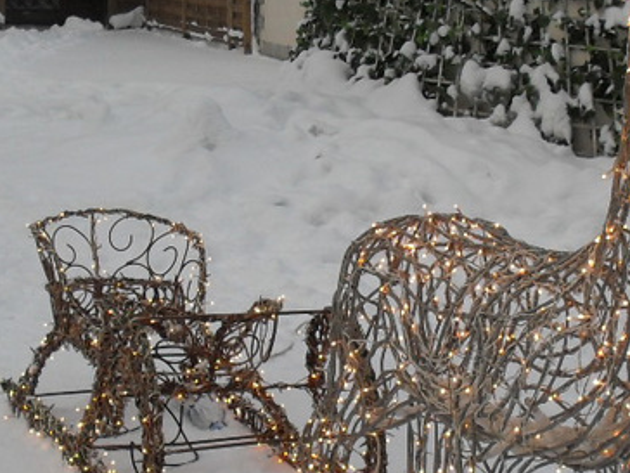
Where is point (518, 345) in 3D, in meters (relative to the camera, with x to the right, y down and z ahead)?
(0.43, 0.23, 3.25)

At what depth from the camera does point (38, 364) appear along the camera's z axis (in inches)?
234

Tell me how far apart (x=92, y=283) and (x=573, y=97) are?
511 centimetres

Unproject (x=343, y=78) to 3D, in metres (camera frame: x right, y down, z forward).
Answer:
(0.22, -1.23, 12.14)

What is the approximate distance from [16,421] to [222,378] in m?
0.84

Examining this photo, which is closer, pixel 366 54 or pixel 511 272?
pixel 511 272

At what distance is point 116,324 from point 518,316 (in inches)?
87.3

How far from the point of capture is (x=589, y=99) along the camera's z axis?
33.3ft

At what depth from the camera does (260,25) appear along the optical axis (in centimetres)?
1743

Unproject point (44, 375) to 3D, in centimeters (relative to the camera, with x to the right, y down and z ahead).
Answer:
(-114, 58, 662)

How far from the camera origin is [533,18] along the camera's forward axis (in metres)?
10.5

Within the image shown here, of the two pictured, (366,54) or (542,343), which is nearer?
(542,343)

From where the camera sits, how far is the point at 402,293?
12.3 feet

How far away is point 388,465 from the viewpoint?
565 cm

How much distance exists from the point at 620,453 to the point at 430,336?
580 mm

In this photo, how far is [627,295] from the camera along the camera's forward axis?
125 inches

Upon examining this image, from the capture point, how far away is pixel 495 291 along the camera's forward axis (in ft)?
11.1

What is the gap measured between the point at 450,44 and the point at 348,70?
54.3 inches

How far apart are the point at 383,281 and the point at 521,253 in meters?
0.39

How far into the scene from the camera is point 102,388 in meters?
5.29
